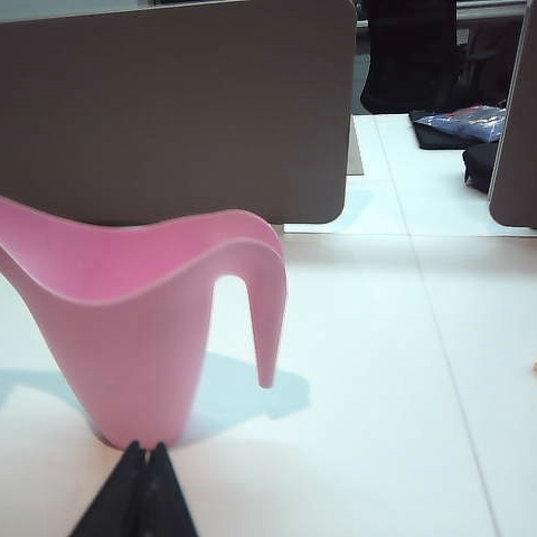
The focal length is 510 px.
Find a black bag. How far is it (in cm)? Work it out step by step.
Position in the image: (478, 157)
Endpoints: (472, 187), (482, 143)
Size in pixels = √((482 - 472)² + (187 - 143)²) = 45 px
Real size ≈ 8.3 cm
Distance from the camera = focal length × real size / size in pixels = 510 × 8.3 / 45 = 94.1 cm
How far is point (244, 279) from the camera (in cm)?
39.6
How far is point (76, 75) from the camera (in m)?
0.747
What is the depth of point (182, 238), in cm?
44.9
